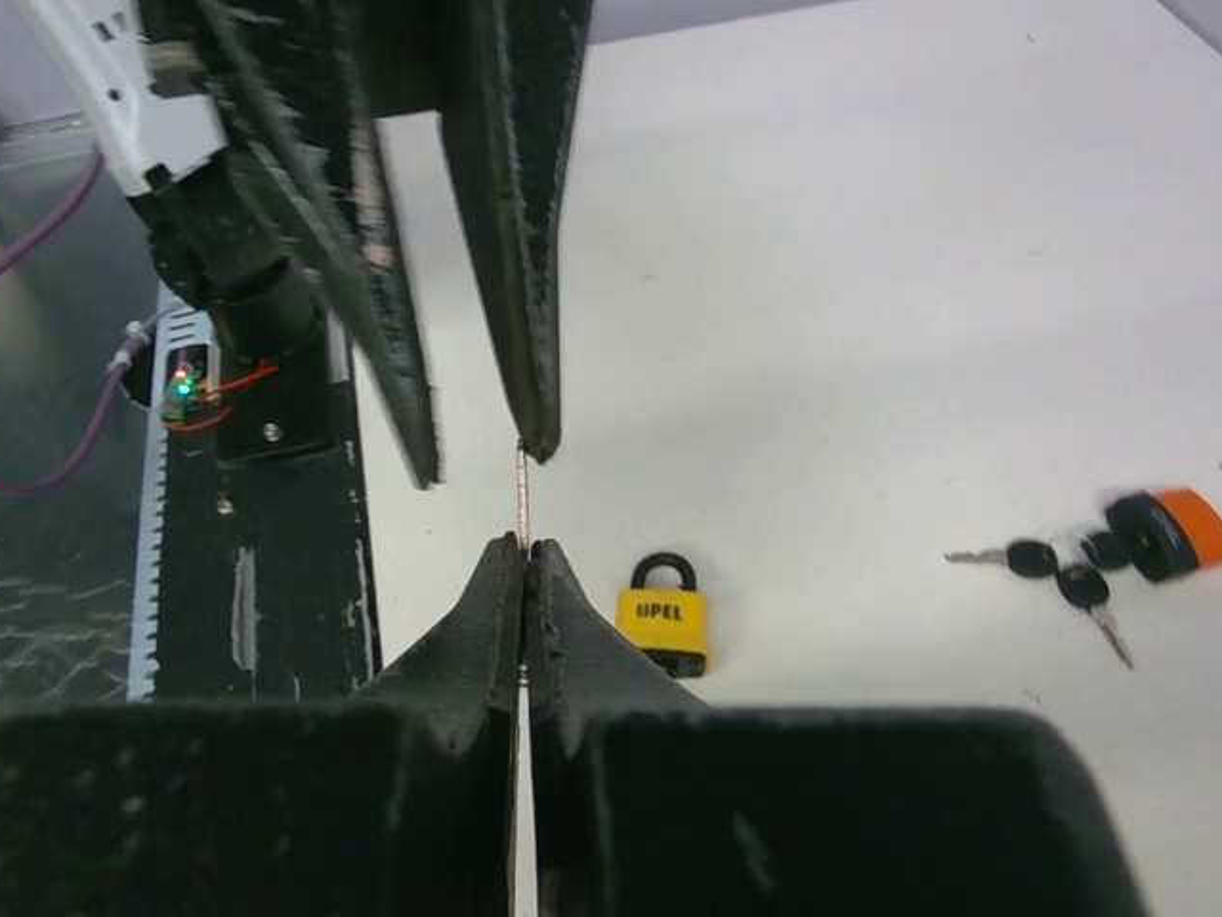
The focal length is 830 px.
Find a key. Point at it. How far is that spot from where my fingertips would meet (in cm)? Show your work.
Where the fingertips would meet: at (525, 555), depth ≈ 15.0 cm
Key: at (1024, 554), depth ≈ 42.6 cm
Ahead = object depth - fingertip depth = 42.6 - 15.0 = 27.6 cm
Right of the fingertips ≈ 25.6 cm
Down from the fingertips ≈ 3.2 cm
Total distance = √(ahead² + right² + down²) = √(27.6² + 25.6² + 3.2²) = 37.8 cm
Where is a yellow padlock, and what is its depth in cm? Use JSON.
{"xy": [659, 616], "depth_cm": 39.9}
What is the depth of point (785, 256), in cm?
55.8
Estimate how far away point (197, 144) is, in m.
0.41
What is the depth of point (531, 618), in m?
0.10
